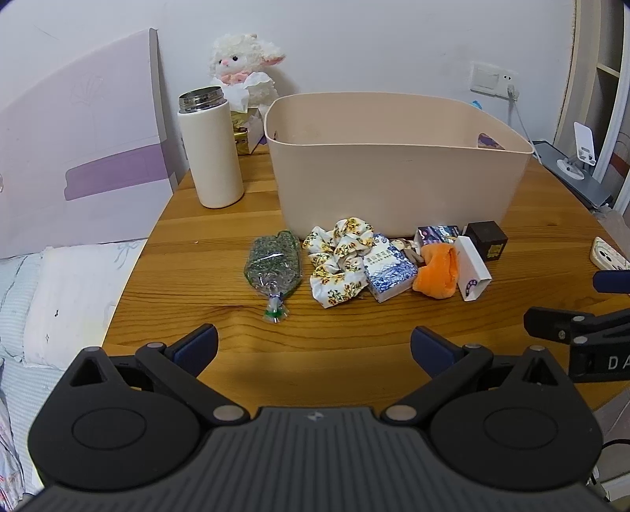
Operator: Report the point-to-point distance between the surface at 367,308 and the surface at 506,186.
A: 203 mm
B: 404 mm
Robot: A
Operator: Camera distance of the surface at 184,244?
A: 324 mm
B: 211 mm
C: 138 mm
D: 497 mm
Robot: A
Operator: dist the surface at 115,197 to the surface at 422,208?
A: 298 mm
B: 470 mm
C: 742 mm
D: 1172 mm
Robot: C
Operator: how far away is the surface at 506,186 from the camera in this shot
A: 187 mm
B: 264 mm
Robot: B
